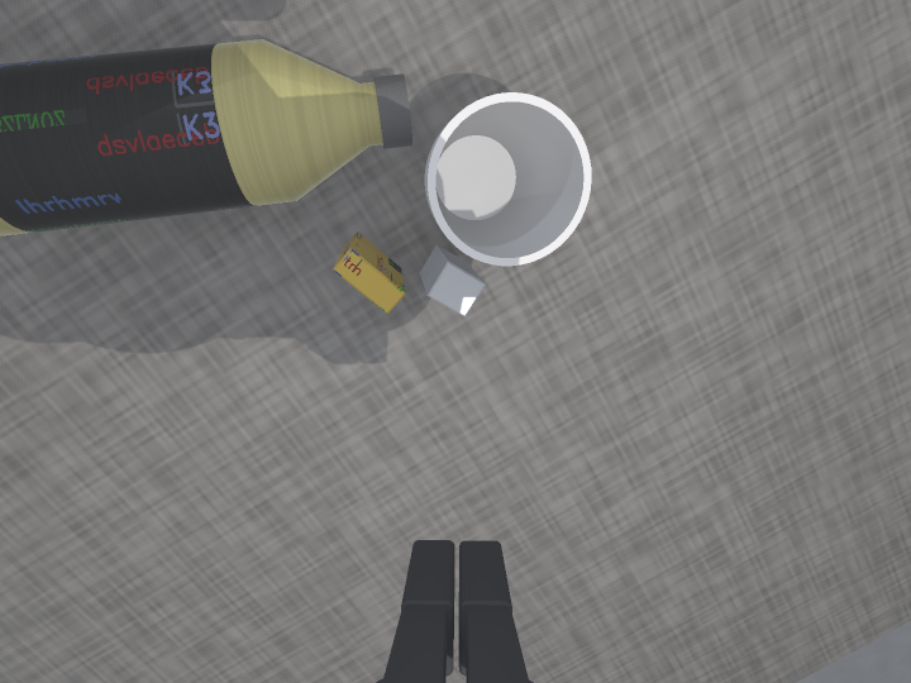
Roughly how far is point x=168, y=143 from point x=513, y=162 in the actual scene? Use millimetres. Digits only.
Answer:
162
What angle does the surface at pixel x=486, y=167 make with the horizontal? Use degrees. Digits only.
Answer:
0
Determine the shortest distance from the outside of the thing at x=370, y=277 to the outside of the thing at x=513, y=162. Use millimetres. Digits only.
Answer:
30
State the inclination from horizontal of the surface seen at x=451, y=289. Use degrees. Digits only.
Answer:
0
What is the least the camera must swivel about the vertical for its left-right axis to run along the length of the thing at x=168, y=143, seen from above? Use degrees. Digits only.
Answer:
6
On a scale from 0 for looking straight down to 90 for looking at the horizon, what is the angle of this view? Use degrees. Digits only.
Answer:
18
